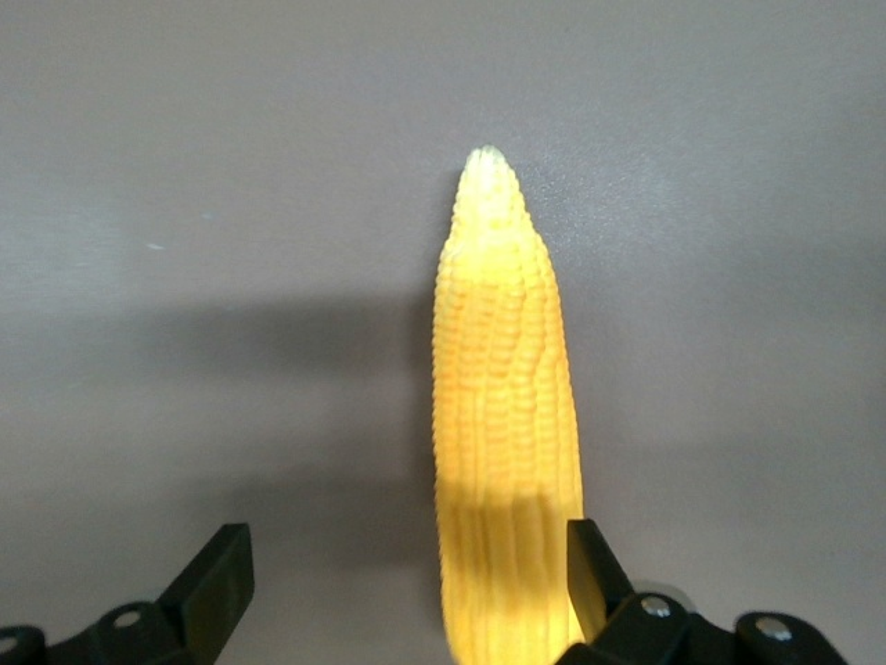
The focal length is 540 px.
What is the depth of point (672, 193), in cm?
18.7
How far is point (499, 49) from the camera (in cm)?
18.1
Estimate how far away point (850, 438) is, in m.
0.197
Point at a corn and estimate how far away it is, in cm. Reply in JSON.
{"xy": [505, 432], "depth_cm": 16.1}
